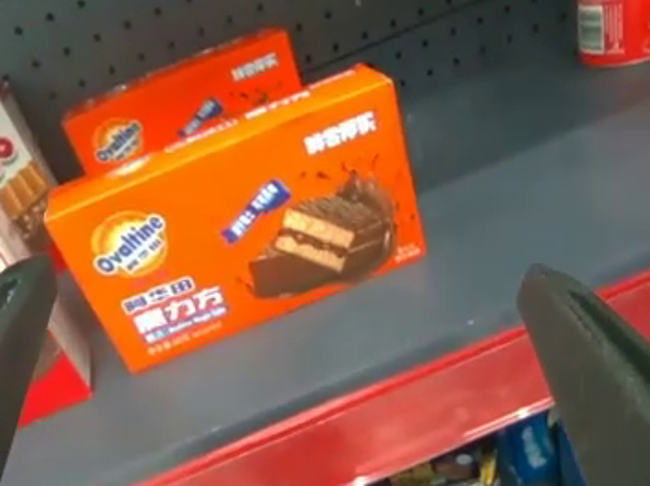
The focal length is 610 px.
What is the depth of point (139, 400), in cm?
31.6
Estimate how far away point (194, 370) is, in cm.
32.0
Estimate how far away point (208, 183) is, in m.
0.28
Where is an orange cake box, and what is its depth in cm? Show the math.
Position in the image: (258, 216)
Endpoints: (82, 287), (406, 155)
Apparent span = sqrt((406 - 82)**2 + (287 - 155)**2) = 350 px
Physical span ~ 17.3 cm
Depth = focal length * physical span / apparent span = 610 * 17.3 / 350 = 30.2 cm
